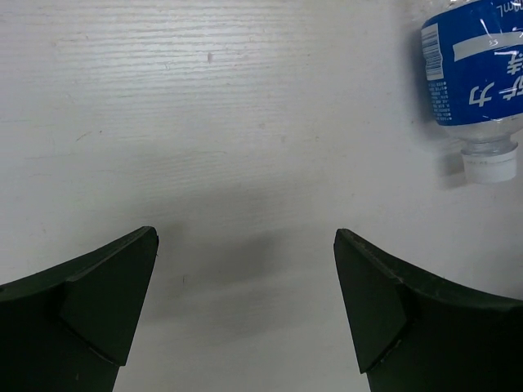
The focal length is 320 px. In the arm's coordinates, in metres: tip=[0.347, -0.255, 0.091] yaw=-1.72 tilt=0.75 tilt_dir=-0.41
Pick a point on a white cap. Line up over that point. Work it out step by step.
White cap: pixel (500, 167)
Going straight down, the gripper lands at: (222, 204)
Error right in the image ≈ 0.180 m
Error up in the image ≈ 0.027 m
Image right, in the arm's axes = (cos(yaw), sin(yaw)) = (cos(-1.72), sin(-1.72)) = (-0.149, -0.989)
Image up, in the arm's axes = (-sin(yaw), cos(yaw)) = (0.989, -0.149)
Move = error right × image right + error up × image up = 0.180 × (-0.149, -0.989) + 0.027 × (0.989, -0.149) = (0.000, -0.182) m
Goal = tip + move = (0.347, -0.255) + (0.000, -0.182) = (0.347, -0.437) m
Length of the move = √(0.000² + (-0.182)²) = 0.182 m
Lined up before the move (within 0.02 m)? 0.182 ≥ 0.02, so no
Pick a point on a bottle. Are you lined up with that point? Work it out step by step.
Bottle: pixel (472, 38)
Going straight down, the gripper lands at: (222, 204)
Error right in the image ≈ 0.137 m
Error up in the image ≈ 0.102 m
Image right, in the arm's axes = (cos(yaw), sin(yaw)) = (cos(-1.72), sin(-1.72)) = (-0.149, -0.989)
Image up, in the arm's axes = (-sin(yaw), cos(yaw)) = (0.989, -0.149)
Move = error right × image right + error up × image up = 0.137 × (-0.149, -0.989) + 0.102 × (0.989, -0.149) = (0.080, -0.151) m
Goal = tip + move = (0.347, -0.255) + (0.080, -0.151) = (0.427, -0.406) m
Length of the move = √(0.080² + (-0.151)²) = 0.171 m
Lined up (within 0.02 m)? 0.171 ≥ 0.02, so no
